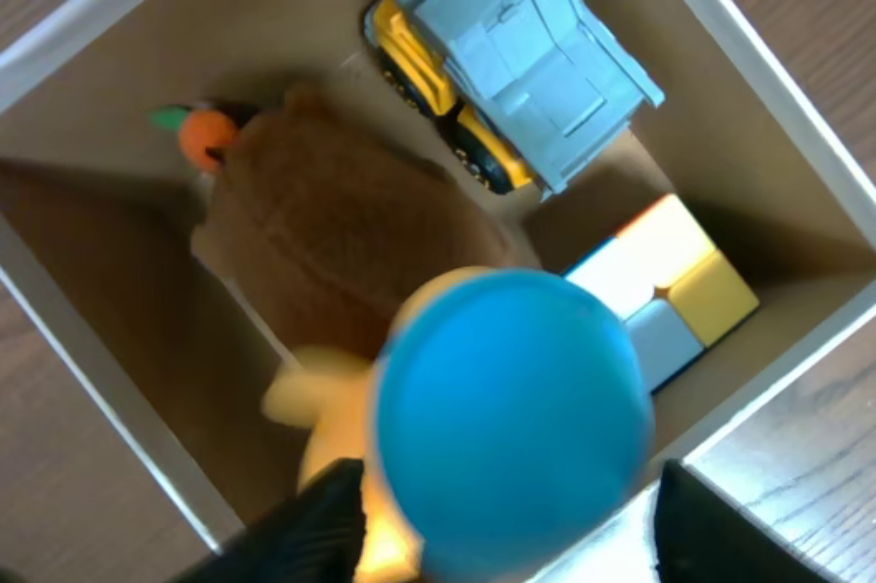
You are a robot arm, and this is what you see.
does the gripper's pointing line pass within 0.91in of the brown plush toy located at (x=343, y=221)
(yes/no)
No.
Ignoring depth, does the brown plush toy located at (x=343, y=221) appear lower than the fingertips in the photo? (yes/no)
No.
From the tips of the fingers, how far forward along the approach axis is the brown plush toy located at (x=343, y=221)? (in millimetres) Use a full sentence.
The fingertips would draw even with the brown plush toy located at (x=343, y=221) after a forward move of 76mm.
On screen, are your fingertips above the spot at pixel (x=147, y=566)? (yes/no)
Yes.
